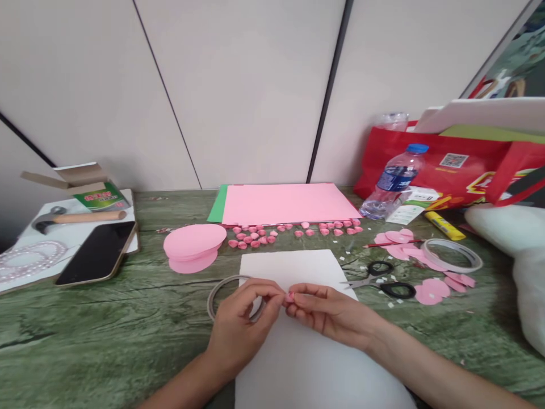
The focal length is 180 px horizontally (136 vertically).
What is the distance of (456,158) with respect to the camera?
374mm

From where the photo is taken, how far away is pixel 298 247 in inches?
14.67

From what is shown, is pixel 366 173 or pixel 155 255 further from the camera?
pixel 366 173

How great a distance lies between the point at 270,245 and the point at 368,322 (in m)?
0.217

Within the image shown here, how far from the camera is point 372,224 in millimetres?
449

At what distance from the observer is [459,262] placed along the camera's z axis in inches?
13.88

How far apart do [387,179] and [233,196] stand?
38.6cm

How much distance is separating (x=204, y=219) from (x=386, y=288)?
404mm

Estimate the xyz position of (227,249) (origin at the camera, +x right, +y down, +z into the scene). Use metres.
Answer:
(-0.091, 0.122, 0.363)

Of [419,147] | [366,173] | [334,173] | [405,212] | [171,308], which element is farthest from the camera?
[334,173]

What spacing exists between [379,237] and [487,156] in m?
0.278

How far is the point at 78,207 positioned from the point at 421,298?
2.463ft

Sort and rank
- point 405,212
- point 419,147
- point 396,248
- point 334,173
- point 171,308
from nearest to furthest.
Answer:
point 171,308, point 419,147, point 396,248, point 405,212, point 334,173

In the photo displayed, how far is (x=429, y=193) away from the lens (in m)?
0.376

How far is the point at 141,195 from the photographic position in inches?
20.53

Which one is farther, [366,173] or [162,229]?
[366,173]

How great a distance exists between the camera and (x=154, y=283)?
0.297 meters

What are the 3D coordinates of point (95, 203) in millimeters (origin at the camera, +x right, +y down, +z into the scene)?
(-396, -4, 397)

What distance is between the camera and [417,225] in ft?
1.478

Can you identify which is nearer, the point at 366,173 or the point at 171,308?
the point at 171,308

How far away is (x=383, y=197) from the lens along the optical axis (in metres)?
0.418

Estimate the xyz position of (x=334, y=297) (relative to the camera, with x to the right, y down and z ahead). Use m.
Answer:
(0.082, 0.162, 0.238)

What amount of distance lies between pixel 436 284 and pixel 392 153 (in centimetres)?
36.4
